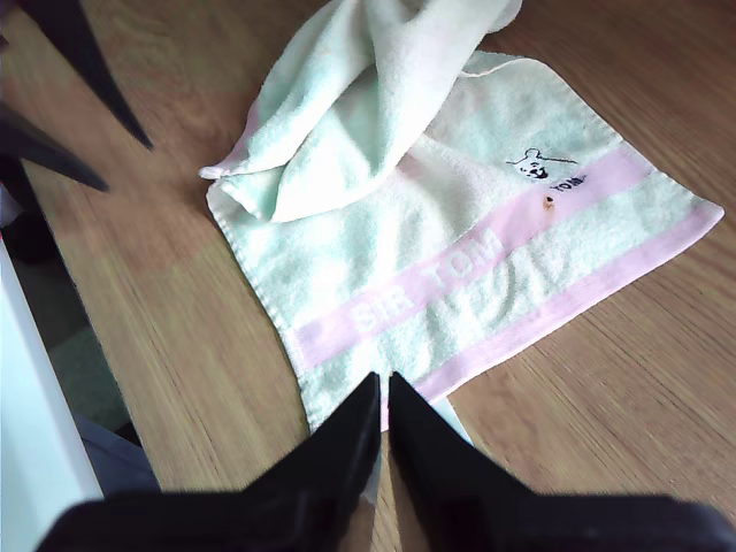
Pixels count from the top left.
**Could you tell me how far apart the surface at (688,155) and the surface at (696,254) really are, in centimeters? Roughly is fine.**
6

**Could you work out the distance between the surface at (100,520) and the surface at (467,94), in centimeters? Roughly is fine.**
31

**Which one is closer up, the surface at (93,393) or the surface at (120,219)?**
surface at (120,219)

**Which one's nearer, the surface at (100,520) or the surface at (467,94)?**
surface at (100,520)

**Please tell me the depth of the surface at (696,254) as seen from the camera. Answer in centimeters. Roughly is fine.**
25

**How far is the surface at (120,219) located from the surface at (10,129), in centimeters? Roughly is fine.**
8

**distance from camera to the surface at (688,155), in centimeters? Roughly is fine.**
28

